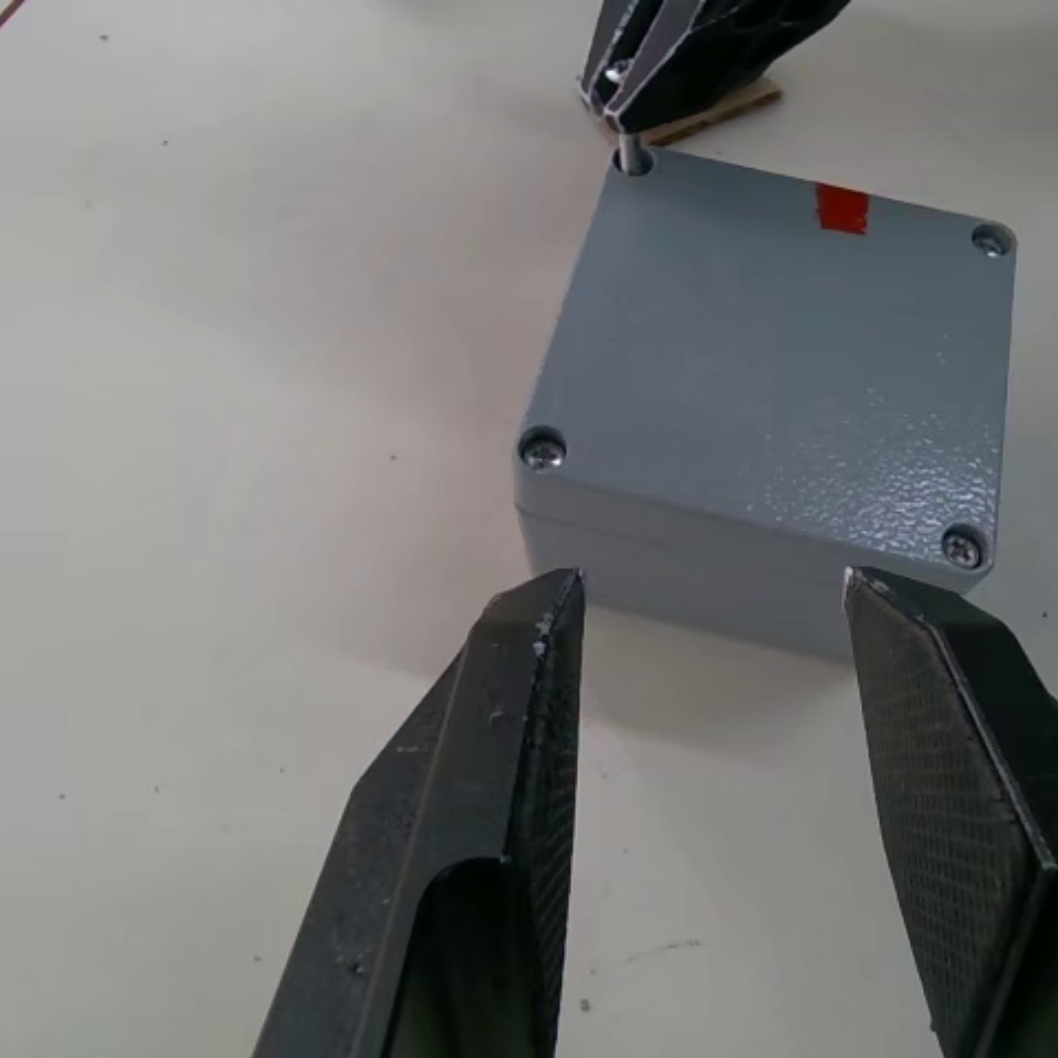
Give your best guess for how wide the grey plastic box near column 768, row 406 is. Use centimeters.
Best guess: 7.3 cm.
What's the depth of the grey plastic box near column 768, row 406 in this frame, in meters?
0.135 m.
